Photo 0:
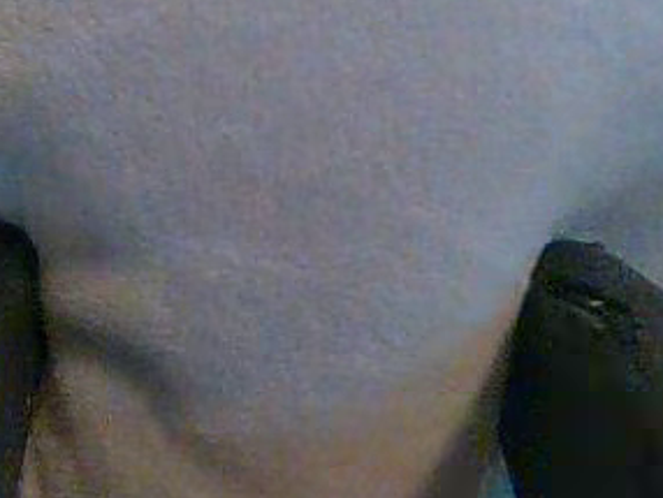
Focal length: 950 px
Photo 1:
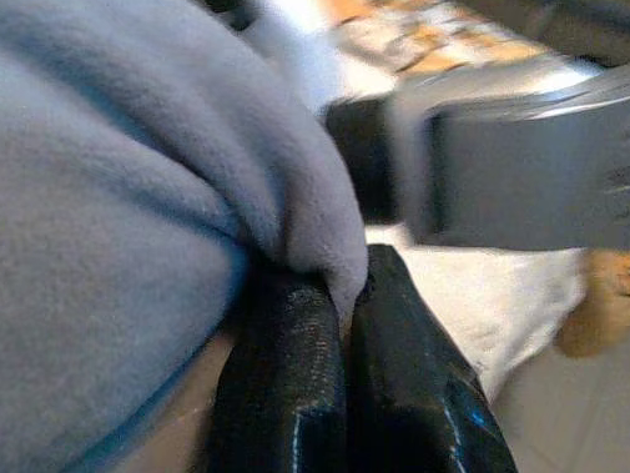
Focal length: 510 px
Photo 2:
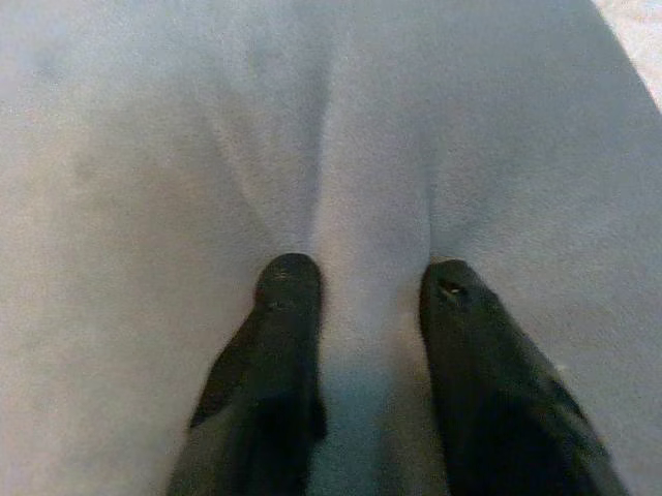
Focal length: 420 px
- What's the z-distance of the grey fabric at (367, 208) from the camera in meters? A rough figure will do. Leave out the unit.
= 0.10
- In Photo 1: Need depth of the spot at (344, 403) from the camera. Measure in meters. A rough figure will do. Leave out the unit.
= 0.06
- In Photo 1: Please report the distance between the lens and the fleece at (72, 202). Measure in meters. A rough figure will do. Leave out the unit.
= 0.06
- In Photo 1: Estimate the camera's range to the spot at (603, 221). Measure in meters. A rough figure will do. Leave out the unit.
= 0.14
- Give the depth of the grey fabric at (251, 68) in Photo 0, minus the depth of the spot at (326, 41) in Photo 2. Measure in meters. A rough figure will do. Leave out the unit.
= -0.03
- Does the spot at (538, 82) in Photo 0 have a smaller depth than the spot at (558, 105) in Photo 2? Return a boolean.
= true
